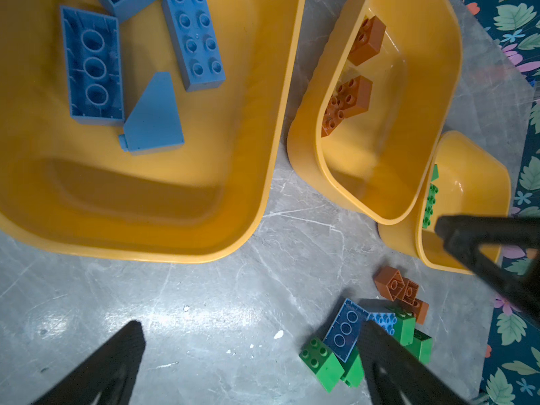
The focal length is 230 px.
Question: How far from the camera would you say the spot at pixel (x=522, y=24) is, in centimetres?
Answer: 46.8 cm

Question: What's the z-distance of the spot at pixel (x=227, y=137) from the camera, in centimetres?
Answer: 21.5 cm

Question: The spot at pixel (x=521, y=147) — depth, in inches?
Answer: 23.2 in

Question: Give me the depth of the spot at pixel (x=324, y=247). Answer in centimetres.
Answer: 29.5 cm

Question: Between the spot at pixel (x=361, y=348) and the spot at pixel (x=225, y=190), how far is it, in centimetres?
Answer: 15.7 cm

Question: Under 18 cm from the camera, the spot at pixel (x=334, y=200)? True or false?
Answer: false

